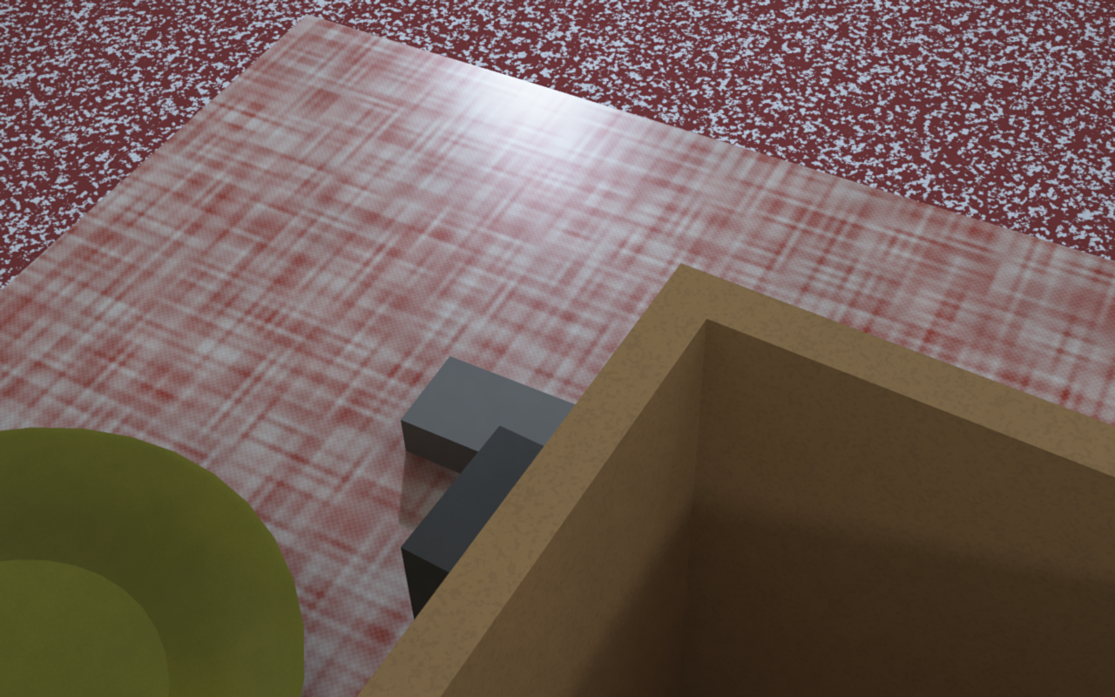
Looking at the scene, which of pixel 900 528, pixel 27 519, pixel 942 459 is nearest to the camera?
pixel 942 459

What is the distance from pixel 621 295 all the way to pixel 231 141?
193 millimetres

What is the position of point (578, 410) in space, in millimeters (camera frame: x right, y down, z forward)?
(4, 12, 283)

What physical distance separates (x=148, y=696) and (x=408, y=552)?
0.317ft

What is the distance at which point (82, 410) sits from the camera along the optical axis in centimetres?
51.1

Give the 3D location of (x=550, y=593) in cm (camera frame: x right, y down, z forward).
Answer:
(-0.1, 4.8, 27.4)

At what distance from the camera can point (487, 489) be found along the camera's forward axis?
16.42 inches

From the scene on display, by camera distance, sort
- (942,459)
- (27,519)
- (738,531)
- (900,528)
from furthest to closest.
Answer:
1. (27,519)
2. (738,531)
3. (900,528)
4. (942,459)

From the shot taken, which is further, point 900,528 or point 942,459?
point 900,528

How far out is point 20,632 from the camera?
0.444 meters

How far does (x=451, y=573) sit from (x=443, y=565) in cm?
14.4

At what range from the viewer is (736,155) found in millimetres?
598

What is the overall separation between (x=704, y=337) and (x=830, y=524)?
0.057m

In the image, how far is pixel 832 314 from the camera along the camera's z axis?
0.534 meters

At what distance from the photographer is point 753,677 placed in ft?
1.272

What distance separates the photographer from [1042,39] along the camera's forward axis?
201.1 centimetres

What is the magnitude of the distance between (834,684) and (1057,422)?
119 millimetres

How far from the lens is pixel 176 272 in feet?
1.832

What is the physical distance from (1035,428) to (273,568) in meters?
0.250

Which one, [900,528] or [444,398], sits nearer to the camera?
[900,528]

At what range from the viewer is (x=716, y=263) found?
554 millimetres

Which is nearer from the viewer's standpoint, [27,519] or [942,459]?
[942,459]

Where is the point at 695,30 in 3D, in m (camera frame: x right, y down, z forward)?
(0.200, -0.462, 2.048)
